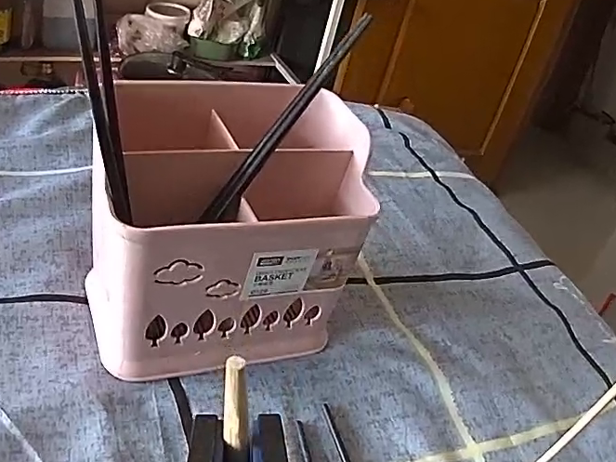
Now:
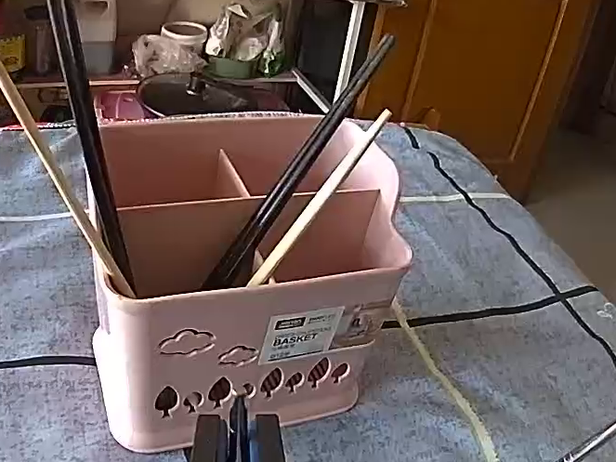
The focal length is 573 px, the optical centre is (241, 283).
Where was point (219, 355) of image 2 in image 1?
[206, 287]
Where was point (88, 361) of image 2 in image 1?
[81, 299]
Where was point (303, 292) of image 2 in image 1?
[282, 232]
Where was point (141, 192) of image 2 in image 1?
[141, 141]
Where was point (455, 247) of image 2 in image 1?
[421, 217]
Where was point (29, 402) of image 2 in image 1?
[26, 333]
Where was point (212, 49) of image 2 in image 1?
[194, 31]
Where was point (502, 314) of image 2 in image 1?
[462, 279]
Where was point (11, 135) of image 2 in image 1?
[7, 98]
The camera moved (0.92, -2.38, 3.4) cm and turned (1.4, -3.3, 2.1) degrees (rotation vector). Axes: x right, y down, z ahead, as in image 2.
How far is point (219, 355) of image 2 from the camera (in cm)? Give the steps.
Same point in image 1: (206, 287)
Lens distortion: small
With the camera's turn undone = (206, 287) rotated by (-1.4, 3.3, -2.1) degrees = (239, 302)
Parallax in y = 302 - 355 = -53 px
Pixels from centre = 302 - 283 = 19 px
Depth = (focal length * move down - pixels from centre * move ahead) / parallax = (573 * (-2.38) - 19 * 3.4) / (-53) = (-1363.74 - 64.6) / (-53) = -1428.34 / (-53) = 26.9 cm
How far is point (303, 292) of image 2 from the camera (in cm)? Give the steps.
Same point in image 1: (282, 232)
Lens distortion: small
With the camera's turn undone = (282, 232) rotated by (-1.4, 3.3, -2.1) degrees = (314, 244)
Parallax in y = 244 - 292 = -48 px
Pixels from centre = 244 - 283 = -39 px
Depth = (focal length * move down - pixels from centre * move ahead) / parallax = (573 * (-2.38) - (-39) * 3.4) / (-48) = (-1363.74 - (-132.6)) / (-48) = -1231.14 / (-48) = 25.6 cm
